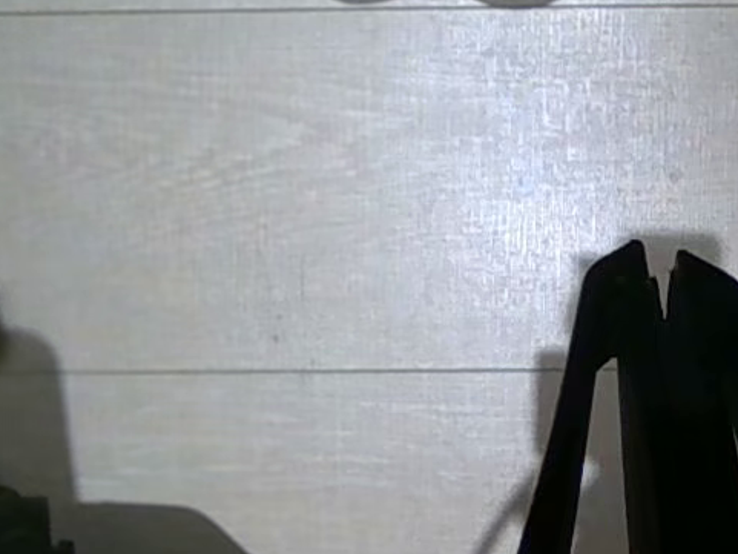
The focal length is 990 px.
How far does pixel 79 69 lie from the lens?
0.588 metres

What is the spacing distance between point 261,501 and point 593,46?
1.015 ft

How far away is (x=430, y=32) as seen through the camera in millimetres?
545

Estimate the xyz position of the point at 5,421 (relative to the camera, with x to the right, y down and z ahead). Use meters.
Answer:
(-0.197, 0.081, 0.602)

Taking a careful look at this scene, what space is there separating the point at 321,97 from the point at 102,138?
12.3 cm

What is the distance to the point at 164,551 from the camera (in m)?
0.584

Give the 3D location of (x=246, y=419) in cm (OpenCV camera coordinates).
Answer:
(-6.5, 7.9, 57.2)

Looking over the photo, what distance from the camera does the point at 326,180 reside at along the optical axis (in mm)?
560

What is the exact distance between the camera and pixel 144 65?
580 millimetres

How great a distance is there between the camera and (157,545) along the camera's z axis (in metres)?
0.585

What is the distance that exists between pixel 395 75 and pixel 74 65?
17.6 cm

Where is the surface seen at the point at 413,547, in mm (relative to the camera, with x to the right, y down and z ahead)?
(26, 150, 553)

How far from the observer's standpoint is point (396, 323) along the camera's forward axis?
0.553 meters

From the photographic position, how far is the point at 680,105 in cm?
51.6

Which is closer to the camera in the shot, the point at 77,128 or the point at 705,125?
the point at 705,125

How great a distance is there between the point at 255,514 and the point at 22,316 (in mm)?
169

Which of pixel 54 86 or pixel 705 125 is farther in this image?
pixel 54 86

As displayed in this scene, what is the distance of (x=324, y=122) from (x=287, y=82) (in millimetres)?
29

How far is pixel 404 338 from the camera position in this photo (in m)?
0.552

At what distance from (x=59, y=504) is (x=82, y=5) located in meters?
0.275
